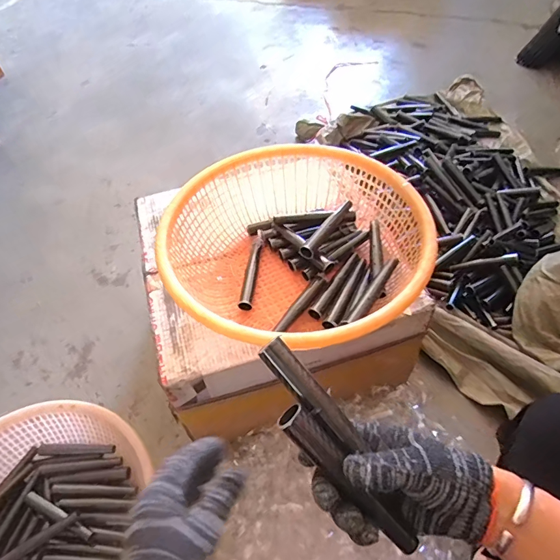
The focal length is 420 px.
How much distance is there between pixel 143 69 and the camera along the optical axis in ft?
5.698

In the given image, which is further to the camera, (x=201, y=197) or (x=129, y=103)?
(x=129, y=103)

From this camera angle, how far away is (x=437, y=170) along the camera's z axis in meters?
1.139

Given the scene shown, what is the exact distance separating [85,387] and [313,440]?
769 mm

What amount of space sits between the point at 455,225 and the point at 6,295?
46.27 inches

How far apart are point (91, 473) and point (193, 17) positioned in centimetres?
201.3

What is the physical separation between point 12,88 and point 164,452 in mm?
1644

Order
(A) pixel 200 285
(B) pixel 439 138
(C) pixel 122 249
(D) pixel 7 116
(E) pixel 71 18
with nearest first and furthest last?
1. (A) pixel 200 285
2. (C) pixel 122 249
3. (B) pixel 439 138
4. (D) pixel 7 116
5. (E) pixel 71 18

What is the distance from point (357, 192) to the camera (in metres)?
0.768

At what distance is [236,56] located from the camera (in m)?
1.787

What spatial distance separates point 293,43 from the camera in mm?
1877

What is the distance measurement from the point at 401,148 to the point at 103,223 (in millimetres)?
900

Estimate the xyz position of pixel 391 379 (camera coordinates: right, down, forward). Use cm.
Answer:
(23.7, 21.1, 89.2)

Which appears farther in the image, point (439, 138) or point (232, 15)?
point (232, 15)

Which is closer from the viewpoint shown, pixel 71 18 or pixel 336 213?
pixel 336 213

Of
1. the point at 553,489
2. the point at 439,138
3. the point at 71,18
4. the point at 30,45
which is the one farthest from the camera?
the point at 71,18

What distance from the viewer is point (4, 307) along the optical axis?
106.0 cm

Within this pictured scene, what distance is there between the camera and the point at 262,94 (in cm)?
161.6

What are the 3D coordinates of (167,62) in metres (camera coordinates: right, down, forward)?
(-0.473, -0.917, 1.771)

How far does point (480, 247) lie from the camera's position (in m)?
1.003

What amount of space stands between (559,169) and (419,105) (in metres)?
0.483

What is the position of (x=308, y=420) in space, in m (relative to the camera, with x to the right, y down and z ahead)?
(0.022, 0.109, 0.326)

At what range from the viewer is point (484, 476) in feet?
1.055
